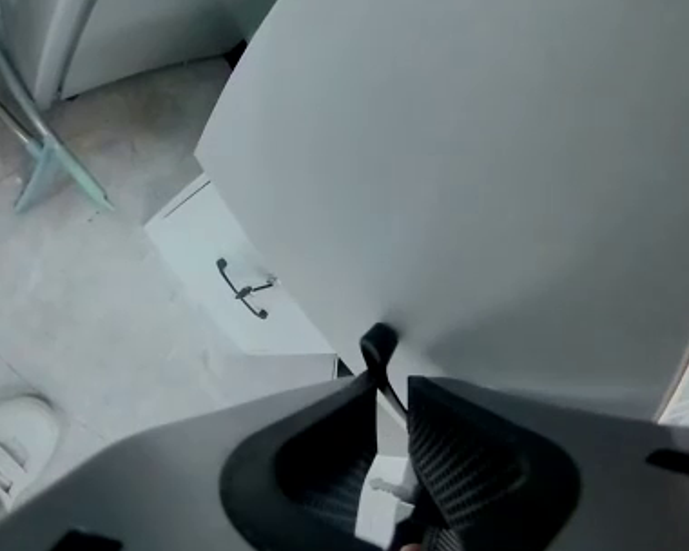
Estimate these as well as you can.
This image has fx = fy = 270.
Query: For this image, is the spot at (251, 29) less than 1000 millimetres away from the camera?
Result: Yes.
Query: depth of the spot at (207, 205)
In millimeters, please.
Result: Approx. 335 millimetres.
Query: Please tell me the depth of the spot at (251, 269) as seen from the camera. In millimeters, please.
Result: Approx. 380 millimetres.
